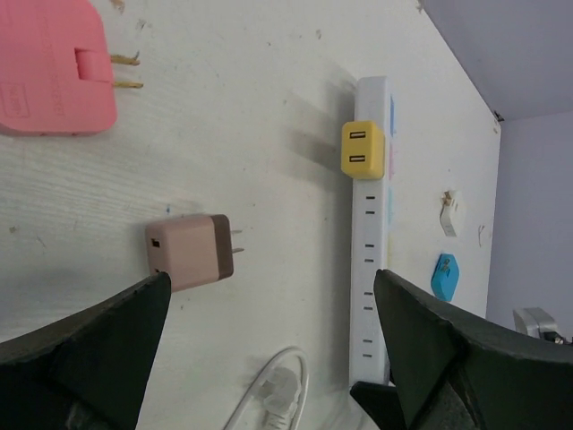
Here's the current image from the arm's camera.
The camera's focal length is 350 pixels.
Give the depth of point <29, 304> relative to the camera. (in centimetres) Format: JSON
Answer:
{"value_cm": 16.6}
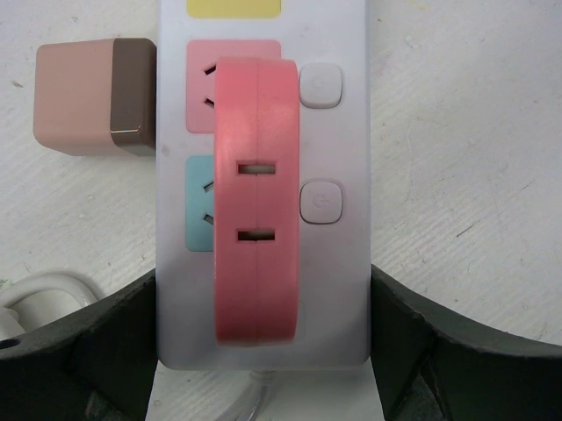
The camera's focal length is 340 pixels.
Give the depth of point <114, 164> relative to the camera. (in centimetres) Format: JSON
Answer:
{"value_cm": 14.3}
